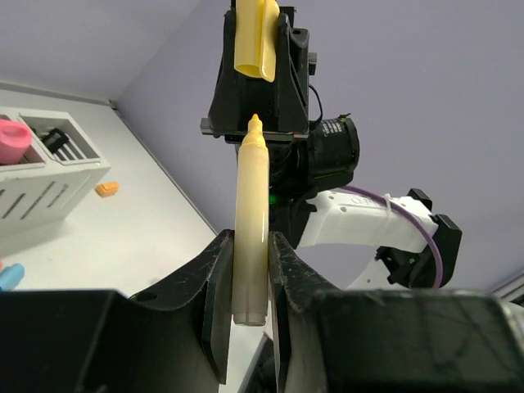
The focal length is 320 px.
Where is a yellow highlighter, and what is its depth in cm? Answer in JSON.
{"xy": [251, 220], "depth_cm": 13.2}
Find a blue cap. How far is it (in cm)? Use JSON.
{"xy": [11, 274], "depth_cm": 37.0}
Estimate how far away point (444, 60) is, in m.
0.691
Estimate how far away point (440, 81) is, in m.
0.700
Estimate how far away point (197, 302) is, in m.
0.067
